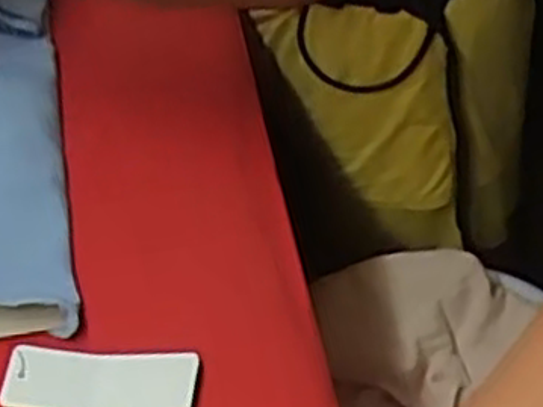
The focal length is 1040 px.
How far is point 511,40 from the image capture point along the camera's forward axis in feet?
3.008

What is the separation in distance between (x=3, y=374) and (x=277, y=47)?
1.352 ft

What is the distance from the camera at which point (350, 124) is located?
92.2cm

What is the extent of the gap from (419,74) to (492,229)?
0.228m

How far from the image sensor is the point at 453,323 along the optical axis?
877 millimetres

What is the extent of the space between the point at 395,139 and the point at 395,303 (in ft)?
0.479

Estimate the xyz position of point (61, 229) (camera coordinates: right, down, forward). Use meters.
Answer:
(-0.147, 0.018, 0.731)

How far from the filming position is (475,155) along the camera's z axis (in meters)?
0.968

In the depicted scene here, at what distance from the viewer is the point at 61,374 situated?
0.652 m

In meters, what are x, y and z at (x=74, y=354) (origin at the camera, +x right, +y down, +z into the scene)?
(-0.125, 0.096, 0.659)

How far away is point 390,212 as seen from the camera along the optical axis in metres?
0.995

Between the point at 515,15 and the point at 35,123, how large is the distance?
413 mm

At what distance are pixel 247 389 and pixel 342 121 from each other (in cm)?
34.1

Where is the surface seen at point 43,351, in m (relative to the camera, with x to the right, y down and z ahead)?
(-0.146, 0.095, 0.661)

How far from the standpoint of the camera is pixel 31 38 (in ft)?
2.794

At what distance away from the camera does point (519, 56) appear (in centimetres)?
93.3

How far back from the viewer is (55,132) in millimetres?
800
